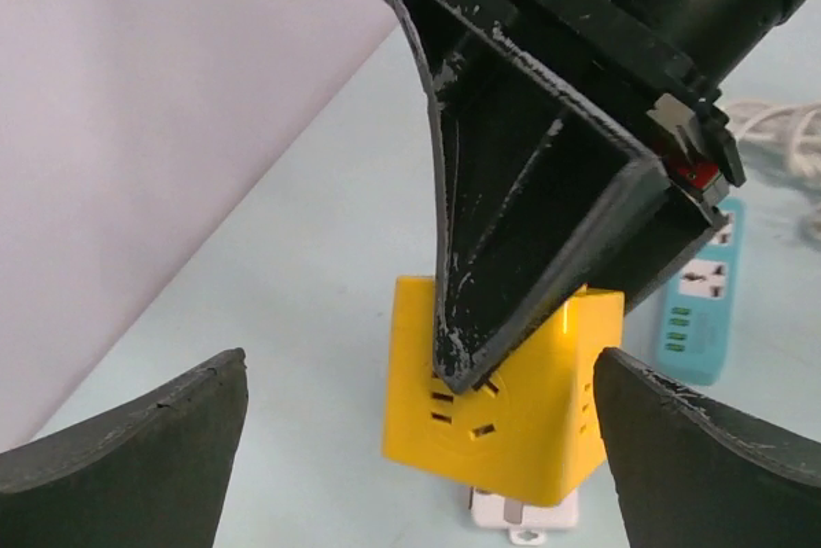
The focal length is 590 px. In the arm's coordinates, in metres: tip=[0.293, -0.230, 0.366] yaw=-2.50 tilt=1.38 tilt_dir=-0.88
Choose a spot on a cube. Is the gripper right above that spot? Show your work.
Cube: at (512, 414)
Going straight down, the gripper lands at: (447, 399)
Error right in the image ≈ 0.019 m
Error up in the image ≈ -0.007 m
Image right, in the arm's axes = (cos(yaw), sin(yaw)) = (cos(-2.50), sin(-2.50)) = (-0.801, -0.598)
Image up, in the arm's axes = (-sin(yaw), cos(yaw)) = (0.598, -0.801)
Move = error right · image right + error up · image up = 0.019 · (-0.801, -0.598) + (-0.007) · (0.598, -0.801) = (-0.019, -0.006) m
Target = tip + move = (0.293, -0.230) + (-0.019, -0.006) = (0.274, -0.236) m
Length of the move = √((-0.019)² + (-0.006)²) = 0.01992 m
Lined up (within 0.02 m)? 0.01992 < 0.02, so yes
